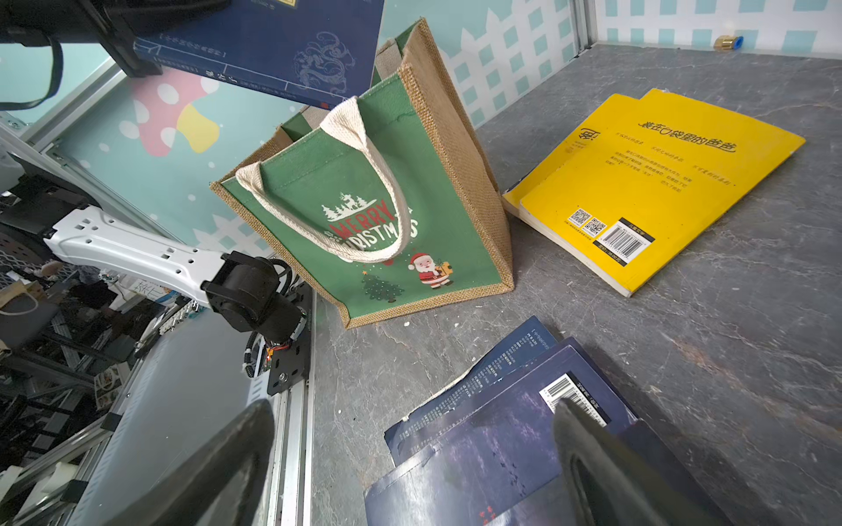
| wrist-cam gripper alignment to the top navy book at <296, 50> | 106 millimeters left, 122 millimeters up. |
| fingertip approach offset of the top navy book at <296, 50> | 242 millimeters. |
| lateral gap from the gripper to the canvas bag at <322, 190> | 92 millimeters left. |
